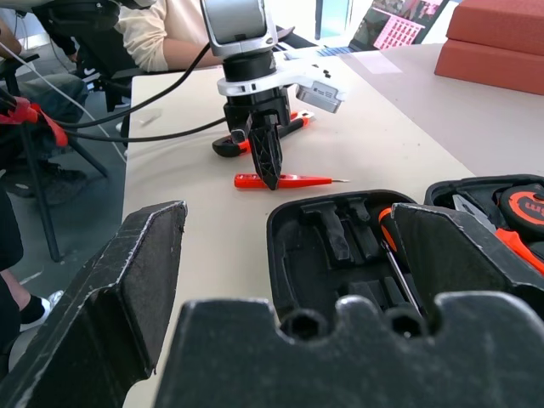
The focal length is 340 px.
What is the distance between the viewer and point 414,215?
89 mm

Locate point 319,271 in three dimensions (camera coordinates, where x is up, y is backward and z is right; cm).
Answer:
(-5.5, -27.1, 4.0)

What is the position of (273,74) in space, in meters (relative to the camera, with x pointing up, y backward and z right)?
(0.117, -0.304, 0.003)

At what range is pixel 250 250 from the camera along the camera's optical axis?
30.2cm

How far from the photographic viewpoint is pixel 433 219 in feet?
0.261

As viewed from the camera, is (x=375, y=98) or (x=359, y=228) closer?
(x=359, y=228)

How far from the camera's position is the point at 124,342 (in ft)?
0.203

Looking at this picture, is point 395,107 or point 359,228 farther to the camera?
point 395,107

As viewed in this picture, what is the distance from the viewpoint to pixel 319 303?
0.808 feet

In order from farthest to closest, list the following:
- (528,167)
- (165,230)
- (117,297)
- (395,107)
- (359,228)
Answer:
(395,107)
(528,167)
(359,228)
(165,230)
(117,297)

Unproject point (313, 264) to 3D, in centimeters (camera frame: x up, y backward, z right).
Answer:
(-5.1, -27.6, 3.5)

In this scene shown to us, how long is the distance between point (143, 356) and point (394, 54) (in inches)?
29.83

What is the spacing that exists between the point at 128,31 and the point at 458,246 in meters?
1.007

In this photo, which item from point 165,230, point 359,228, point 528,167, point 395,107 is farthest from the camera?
point 395,107

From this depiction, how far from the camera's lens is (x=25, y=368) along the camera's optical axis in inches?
1.95

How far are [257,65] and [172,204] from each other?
24.1 centimetres

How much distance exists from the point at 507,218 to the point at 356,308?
313mm

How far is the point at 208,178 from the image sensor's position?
382 millimetres

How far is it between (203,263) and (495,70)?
57.3 centimetres

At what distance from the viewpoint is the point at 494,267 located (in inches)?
2.37

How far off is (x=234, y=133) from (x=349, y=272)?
6.66 inches

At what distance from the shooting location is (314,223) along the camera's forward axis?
30.8 cm

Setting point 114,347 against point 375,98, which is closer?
point 114,347
